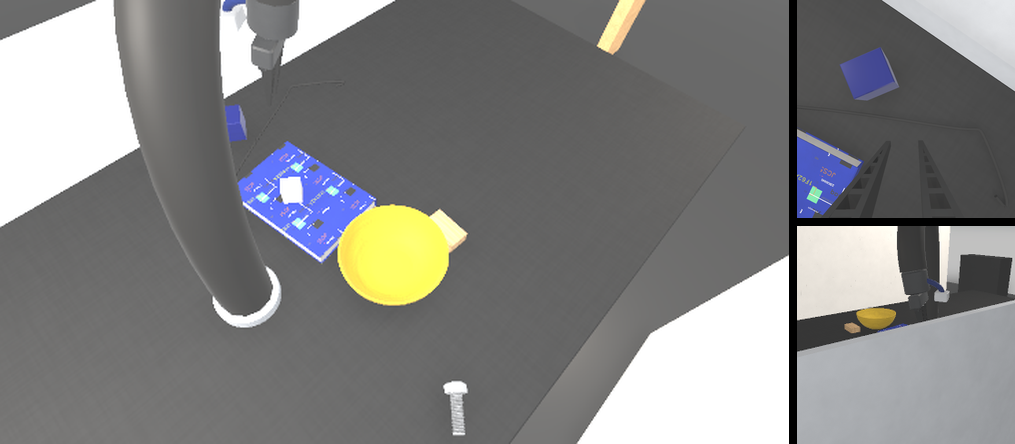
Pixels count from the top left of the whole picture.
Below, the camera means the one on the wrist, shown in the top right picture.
For the arm to point straight at the block at (869, 75), its up/down shift in the gripper's own frame is 0.060 meters up.
The planar move that aligns the end effector with the book at (805, 170) is 0.119 meters to the left and 0.048 meters down.
Compared with the jaws, the block at (869, 75) is off to the left.
Along the tool axis, the book at (805, 170) sits beyond the tool tip by 0.024 meters.
The depth of the block at (869, 75) is 0.141 meters.
